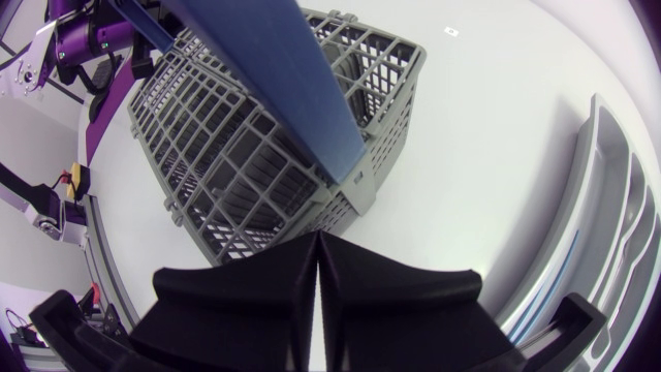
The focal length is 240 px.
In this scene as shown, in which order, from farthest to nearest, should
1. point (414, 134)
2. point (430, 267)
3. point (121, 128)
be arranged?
point (121, 128) > point (414, 134) > point (430, 267)

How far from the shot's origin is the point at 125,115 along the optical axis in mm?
393

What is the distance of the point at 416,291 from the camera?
3.7 centimetres

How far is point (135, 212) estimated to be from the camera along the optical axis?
28.8 centimetres

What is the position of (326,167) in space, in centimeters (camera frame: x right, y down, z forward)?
(0.2, -0.2, 8.8)

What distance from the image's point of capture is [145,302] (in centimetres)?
23.9

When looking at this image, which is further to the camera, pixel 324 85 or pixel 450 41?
pixel 450 41

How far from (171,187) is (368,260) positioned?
0.378 ft

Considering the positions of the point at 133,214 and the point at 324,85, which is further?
the point at 133,214

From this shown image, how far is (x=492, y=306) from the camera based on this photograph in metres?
0.14

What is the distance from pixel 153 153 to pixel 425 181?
0.22 m

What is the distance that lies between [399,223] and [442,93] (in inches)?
5.66

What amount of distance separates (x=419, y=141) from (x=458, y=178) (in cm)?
5.1

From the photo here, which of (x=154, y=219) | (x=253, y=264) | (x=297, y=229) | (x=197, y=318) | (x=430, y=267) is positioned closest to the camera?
(x=197, y=318)

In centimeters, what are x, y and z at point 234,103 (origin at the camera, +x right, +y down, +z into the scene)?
(-5.2, -4.2, 13.0)

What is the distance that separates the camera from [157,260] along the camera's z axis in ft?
0.82

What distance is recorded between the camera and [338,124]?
7.8cm

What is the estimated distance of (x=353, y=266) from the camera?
0.199 feet

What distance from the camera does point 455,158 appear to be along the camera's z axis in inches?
7.62

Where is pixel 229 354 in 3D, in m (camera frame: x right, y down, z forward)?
(-0.015, 0.030, 0.029)

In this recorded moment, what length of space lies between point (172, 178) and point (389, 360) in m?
0.14

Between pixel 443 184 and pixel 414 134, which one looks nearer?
pixel 443 184
